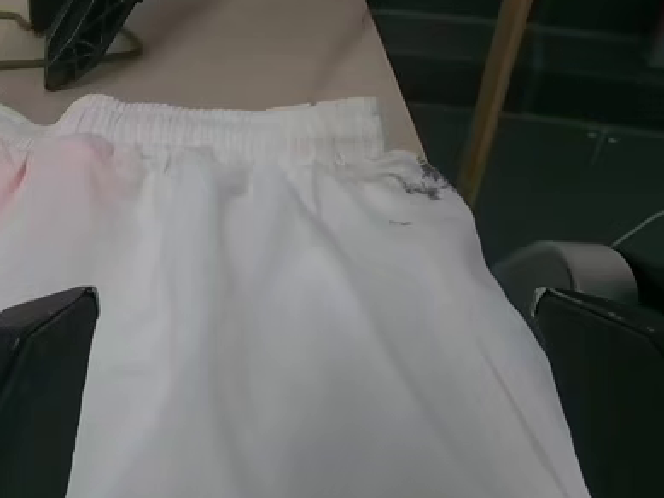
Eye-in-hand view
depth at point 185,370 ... 219 mm
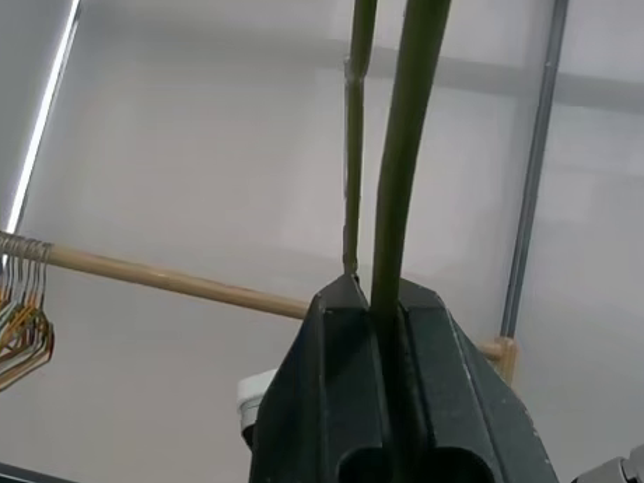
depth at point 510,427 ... 64 mm
